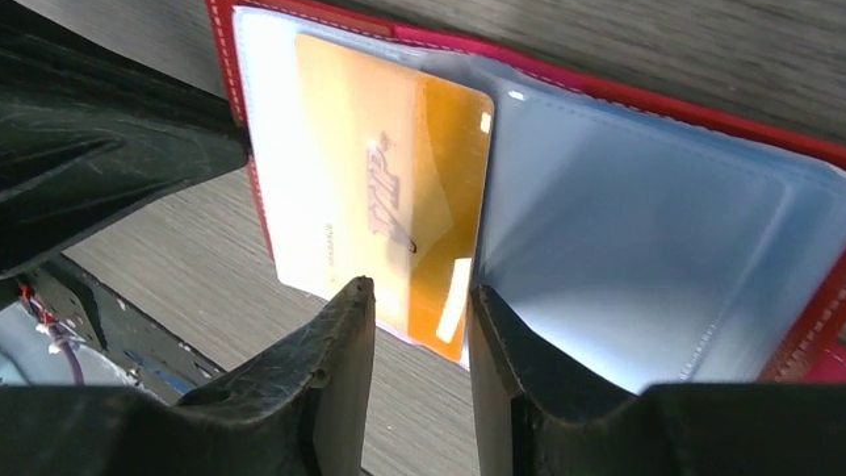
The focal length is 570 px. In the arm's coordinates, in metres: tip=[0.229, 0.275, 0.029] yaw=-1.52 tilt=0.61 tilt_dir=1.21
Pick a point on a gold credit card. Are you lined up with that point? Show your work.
Gold credit card: pixel (398, 125)
Where the gripper would land if lowered straight down: (435, 274)
Error right in the picture ≈ -0.011 m
Error up in the picture ≈ 0.042 m
Picture right, in the arm's axes = (cos(yaw), sin(yaw)) = (cos(-1.52), sin(-1.52)) = (0.051, -0.999)
Picture up, in the arm's axes = (-sin(yaw), cos(yaw)) = (0.999, 0.051)
Move = error right × picture right + error up × picture up = -0.011 × (0.051, -0.999) + 0.042 × (0.999, 0.051) = (0.041, 0.013) m
New position = tip + move = (0.229, 0.275) + (0.041, 0.013) = (0.270, 0.288) m
Length of the move = √(0.041² + 0.013²) = 0.043 m
Lined up (within 0.02 m)? 0.043 ≥ 0.02, so no
